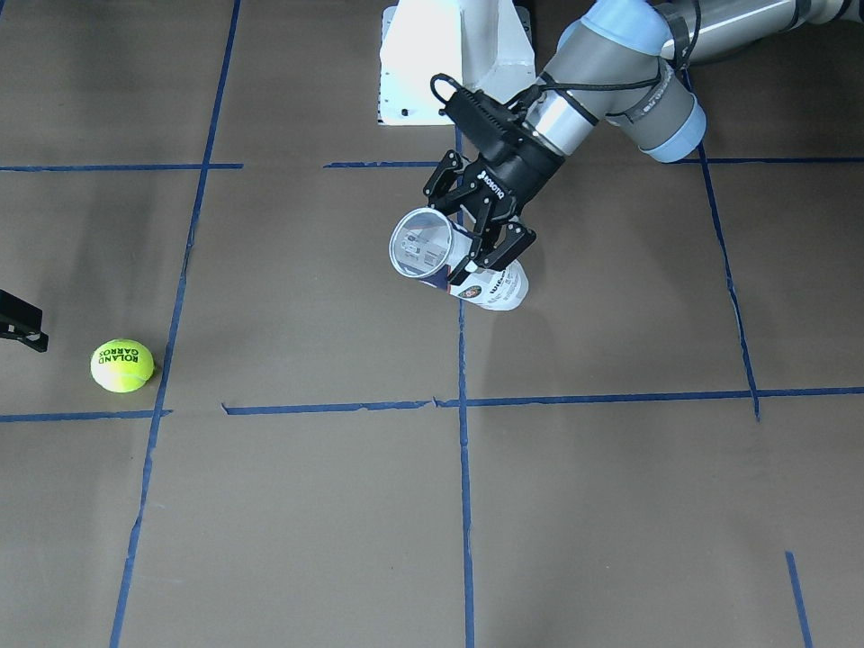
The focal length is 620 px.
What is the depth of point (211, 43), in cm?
107.1
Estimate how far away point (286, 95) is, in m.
1.030
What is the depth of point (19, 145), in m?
0.971
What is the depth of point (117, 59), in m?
1.057
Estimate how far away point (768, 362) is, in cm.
88.0
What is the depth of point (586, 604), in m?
0.741
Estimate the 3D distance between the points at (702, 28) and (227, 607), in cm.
88.0
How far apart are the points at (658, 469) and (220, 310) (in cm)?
64.0
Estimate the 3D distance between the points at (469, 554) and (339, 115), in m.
0.717
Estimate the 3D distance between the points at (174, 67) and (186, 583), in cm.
83.4
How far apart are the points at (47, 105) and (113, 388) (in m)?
0.545
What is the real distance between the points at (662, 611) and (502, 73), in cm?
85.4
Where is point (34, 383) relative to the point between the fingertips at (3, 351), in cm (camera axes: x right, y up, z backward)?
-4.1, -4.6, -10.2
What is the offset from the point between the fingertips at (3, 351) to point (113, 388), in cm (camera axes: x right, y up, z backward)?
7.8, -5.0, -7.8
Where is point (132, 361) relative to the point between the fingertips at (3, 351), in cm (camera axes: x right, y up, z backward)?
10.9, -1.5, -6.7
